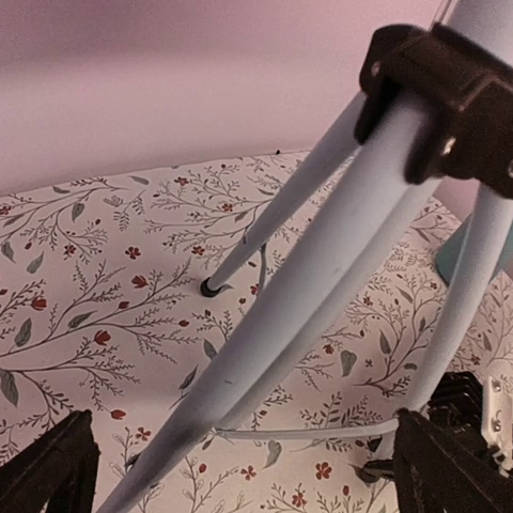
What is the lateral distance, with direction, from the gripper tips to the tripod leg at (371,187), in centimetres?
2.5 cm to the right

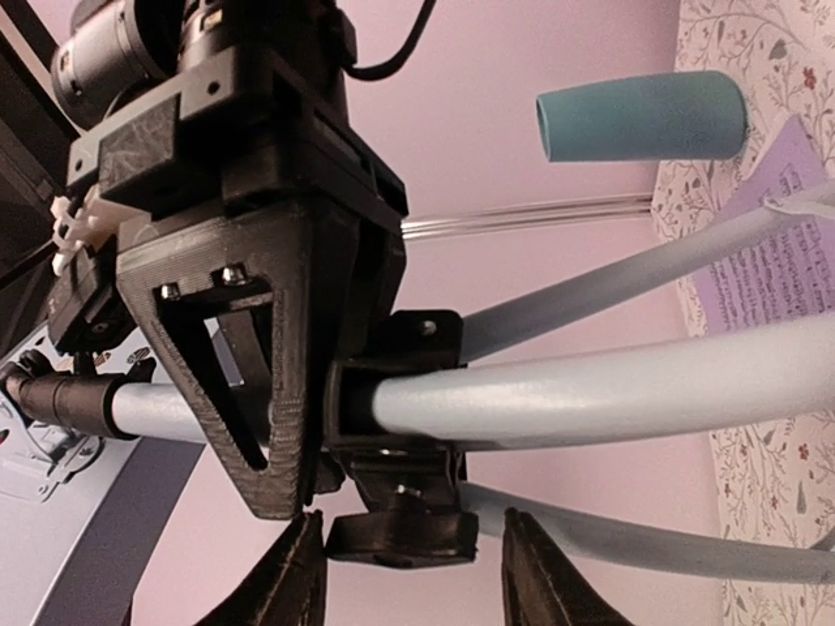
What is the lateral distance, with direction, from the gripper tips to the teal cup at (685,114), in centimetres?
25.8 cm to the right

